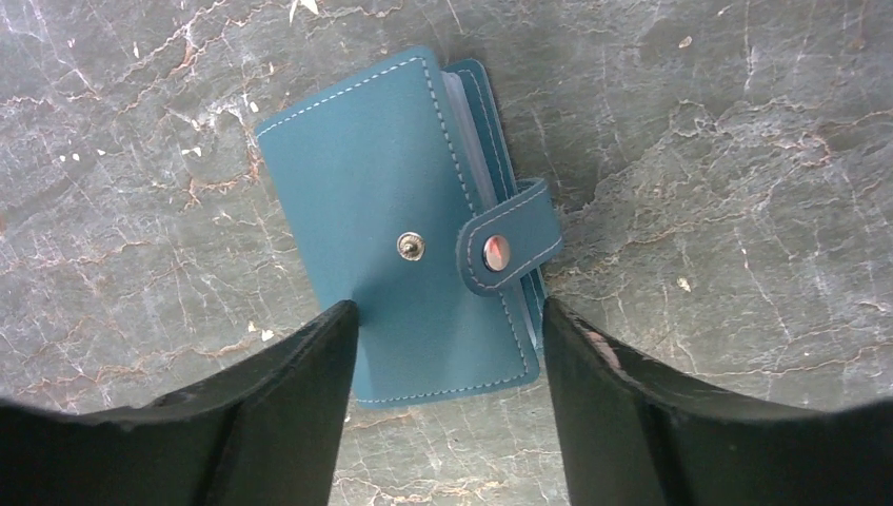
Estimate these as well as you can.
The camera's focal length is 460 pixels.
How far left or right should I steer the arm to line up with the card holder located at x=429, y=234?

Left 0.5 cm.

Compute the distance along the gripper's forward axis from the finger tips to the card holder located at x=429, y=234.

0.7 cm.

